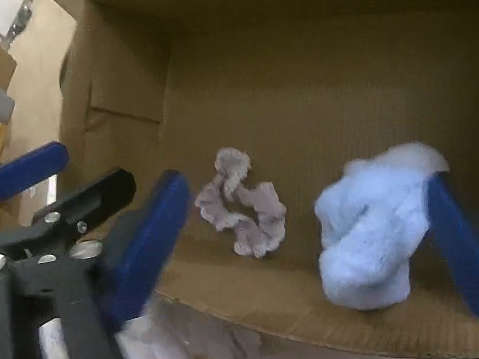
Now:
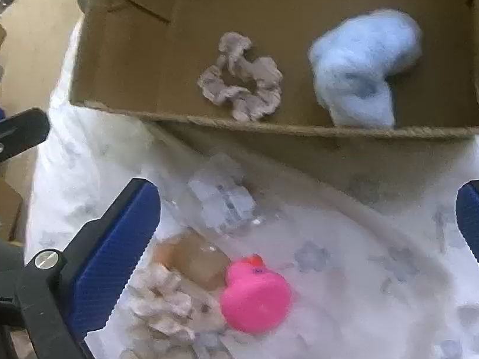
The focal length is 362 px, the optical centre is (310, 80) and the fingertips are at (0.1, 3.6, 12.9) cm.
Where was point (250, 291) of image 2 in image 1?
out of view
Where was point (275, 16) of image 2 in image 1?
[277, 129]
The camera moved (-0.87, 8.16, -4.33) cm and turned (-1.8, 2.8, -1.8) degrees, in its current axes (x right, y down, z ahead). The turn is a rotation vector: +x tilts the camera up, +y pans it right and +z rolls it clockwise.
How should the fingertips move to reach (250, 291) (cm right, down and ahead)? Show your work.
Match in image 1: out of view, so can't triangulate
Depth ≈ 18.4 cm
Right of the camera ≈ -3.5 cm
Down from the camera ≈ 12.3 cm
From the fingertips = (right, down, depth) - fingertips = (-3.5, 12.3, 18.4) - (0.1, 3.6, 12.9) = (-3.6, 8.7, 5.5) cm
Between the fingers? no
